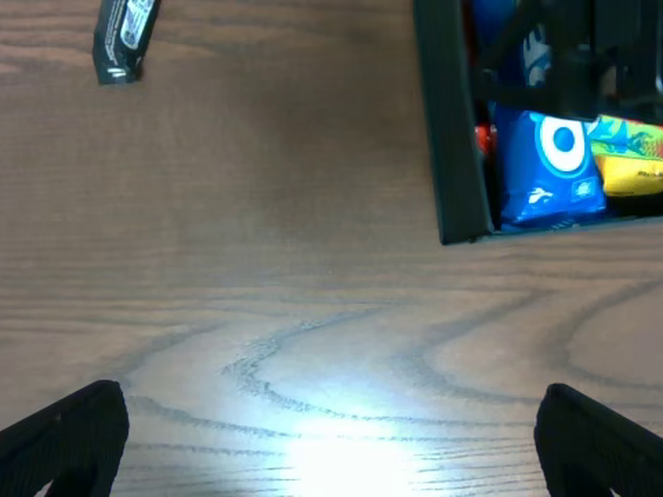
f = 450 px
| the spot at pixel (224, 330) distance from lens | 29.5 centimetres. |
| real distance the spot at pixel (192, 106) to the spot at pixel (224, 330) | 15.1 centimetres. |
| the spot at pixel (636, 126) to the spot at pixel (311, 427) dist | 25.9 centimetres. |
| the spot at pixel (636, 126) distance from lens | 23.7 centimetres. |
